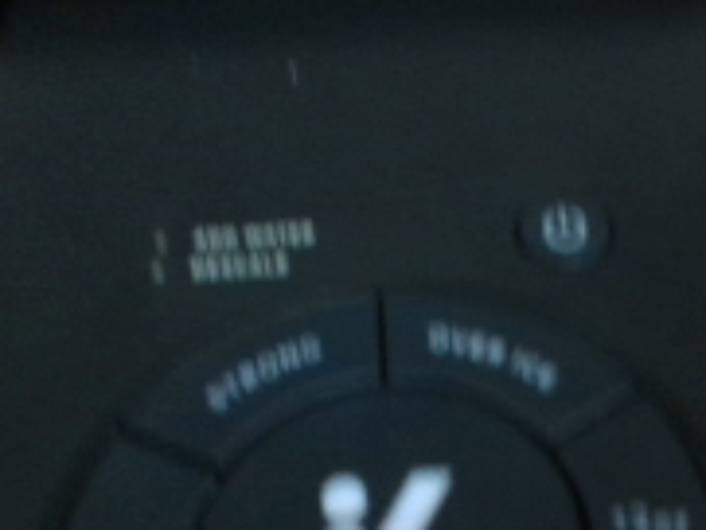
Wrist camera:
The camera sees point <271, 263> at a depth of 0.142 m.
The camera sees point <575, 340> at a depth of 0.135 m.
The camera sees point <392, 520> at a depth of 0.127 m.
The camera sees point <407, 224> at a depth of 0.143 m.
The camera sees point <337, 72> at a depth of 0.153 m.
